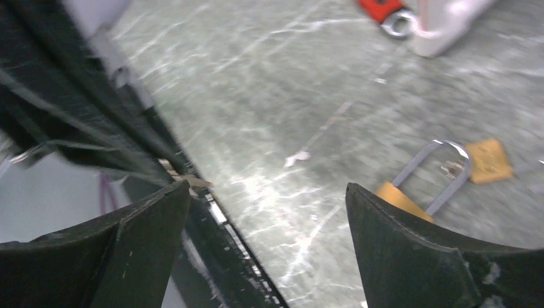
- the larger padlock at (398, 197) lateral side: Right.
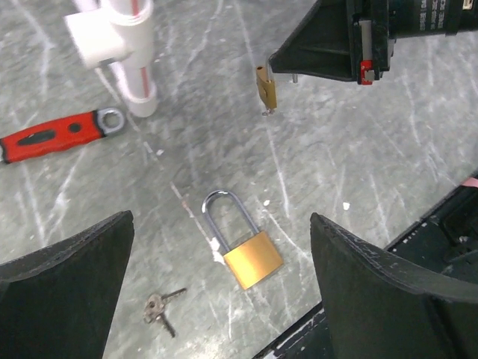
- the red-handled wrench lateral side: Left.
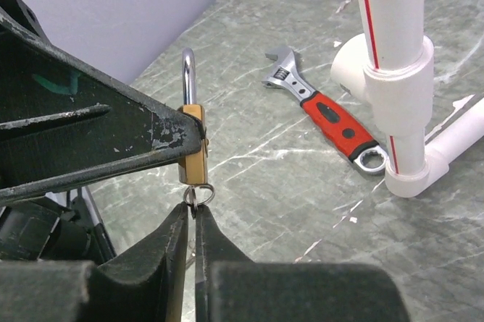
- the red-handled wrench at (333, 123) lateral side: Right.
